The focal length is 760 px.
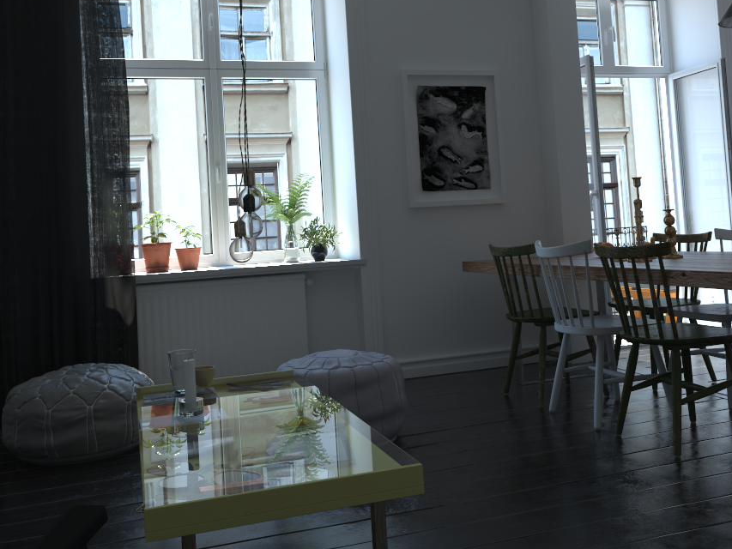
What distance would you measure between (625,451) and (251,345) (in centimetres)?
228

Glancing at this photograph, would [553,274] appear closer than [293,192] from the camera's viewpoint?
Yes

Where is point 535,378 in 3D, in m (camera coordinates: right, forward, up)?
(1.00, 4.53, -0.61)

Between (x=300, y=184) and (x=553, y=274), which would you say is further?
(x=300, y=184)

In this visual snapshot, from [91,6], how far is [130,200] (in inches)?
43.2

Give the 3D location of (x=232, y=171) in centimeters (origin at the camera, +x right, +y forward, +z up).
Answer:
(-88, 496, 68)

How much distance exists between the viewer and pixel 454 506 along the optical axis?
8.57 feet

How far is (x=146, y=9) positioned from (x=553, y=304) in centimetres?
317

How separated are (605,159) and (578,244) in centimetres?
1244

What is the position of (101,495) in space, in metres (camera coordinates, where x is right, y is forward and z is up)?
(-0.99, 2.95, -0.82)

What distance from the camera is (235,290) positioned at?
453 cm

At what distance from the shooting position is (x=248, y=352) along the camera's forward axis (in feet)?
15.0

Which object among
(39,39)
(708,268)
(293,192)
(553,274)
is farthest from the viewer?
(293,192)

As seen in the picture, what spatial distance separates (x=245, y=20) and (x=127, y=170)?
1.45m

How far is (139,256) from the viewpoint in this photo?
4805 mm

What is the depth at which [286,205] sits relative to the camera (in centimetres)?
483

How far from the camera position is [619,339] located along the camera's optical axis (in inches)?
172

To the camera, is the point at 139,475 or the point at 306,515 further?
the point at 139,475

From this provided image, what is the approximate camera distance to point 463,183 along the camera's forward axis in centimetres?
493

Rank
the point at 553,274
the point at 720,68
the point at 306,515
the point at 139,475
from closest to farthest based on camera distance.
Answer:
the point at 306,515 → the point at 139,475 → the point at 553,274 → the point at 720,68

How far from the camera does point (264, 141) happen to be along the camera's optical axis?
16.4 ft

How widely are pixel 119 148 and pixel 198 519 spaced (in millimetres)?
2973

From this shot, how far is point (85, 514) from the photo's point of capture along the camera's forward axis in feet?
2.82
